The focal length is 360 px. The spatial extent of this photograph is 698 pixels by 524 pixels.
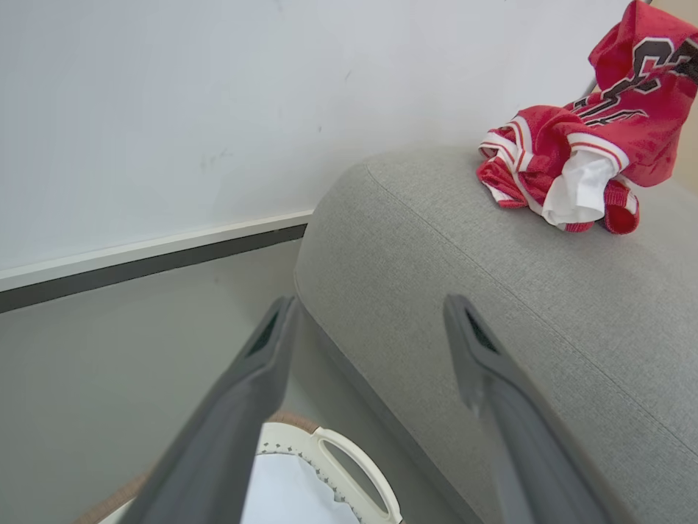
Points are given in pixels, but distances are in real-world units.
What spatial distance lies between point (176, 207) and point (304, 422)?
0.412 metres

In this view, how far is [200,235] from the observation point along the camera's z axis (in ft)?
2.107

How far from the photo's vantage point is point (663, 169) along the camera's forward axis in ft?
1.168

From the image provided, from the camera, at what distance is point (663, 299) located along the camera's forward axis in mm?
351

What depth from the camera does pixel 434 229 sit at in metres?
0.388

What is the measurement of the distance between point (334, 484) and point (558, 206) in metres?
0.372

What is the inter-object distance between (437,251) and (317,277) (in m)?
0.187

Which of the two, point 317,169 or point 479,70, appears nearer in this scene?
point 317,169

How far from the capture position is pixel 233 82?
1.697 ft

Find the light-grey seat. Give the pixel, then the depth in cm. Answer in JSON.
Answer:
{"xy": [554, 314], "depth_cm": 32.4}

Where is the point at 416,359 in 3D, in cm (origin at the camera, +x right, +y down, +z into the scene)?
(7.6, 10.9, 39.3)

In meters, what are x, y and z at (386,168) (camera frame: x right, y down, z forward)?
(0.047, -0.115, 0.447)

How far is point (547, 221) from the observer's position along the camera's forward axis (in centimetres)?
40.4

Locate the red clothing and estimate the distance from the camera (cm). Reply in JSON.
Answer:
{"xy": [643, 137], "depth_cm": 34.9}

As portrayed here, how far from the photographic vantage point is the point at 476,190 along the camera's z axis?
42.7cm

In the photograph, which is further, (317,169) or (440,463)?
(317,169)

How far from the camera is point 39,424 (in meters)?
0.416

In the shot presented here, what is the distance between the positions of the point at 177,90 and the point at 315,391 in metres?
0.467

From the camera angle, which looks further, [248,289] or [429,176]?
[248,289]
